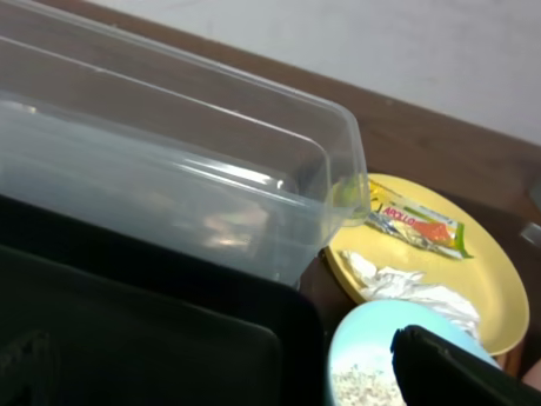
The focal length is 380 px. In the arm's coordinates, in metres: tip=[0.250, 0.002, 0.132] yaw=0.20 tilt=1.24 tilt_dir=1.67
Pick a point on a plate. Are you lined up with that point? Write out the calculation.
Plate: pixel (482, 277)
Going straight down, the gripper lands: below the image
Offset right in the image ~ 0.285 m
Offset up in the image ~ 0.158 m
Image right, in the arm's axes = (cos(yaw), sin(yaw)) = (cos(0.20), sin(0.20)) = (0.980, 0.199)
Image up, in the arm's axes = (-sin(yaw), cos(yaw)) = (-0.199, 0.980)
Move = offset right * image right + offset up * image up = 0.285 * (0.980, 0.199) + 0.158 * (-0.199, 0.980) = (0.248, 0.212) m
New position = tip + move = (0.250, 0.002) + (0.248, 0.212) = (0.498, 0.214) m
Length of the move = sqrt(0.248**2 + 0.212**2) = 0.326 m
Lined up (within 0.02 m)? 0.326 >= 0.02, so no
